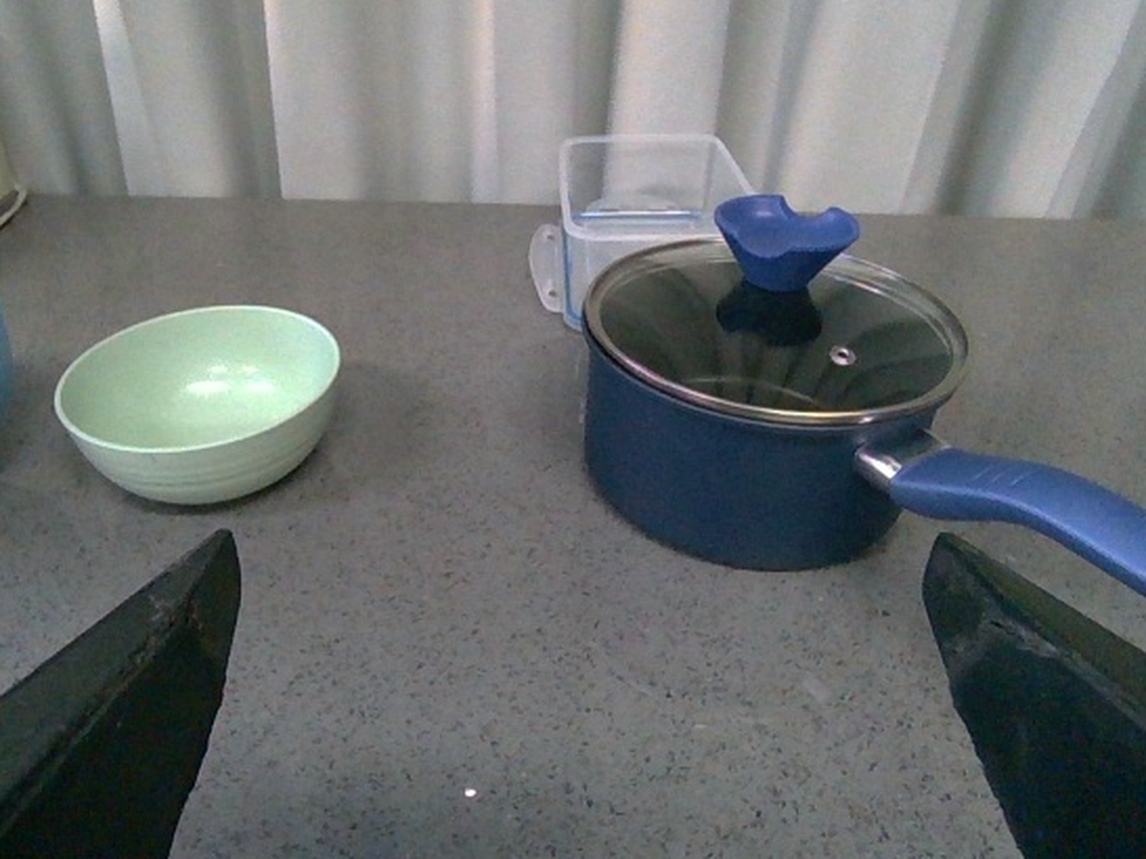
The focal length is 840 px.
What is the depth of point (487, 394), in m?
0.491
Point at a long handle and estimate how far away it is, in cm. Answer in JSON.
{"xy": [945, 482], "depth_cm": 29.4}
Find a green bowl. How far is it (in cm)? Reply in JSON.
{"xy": [195, 407], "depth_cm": 45.9}
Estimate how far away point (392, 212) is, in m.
0.747
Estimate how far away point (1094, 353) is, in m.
0.537
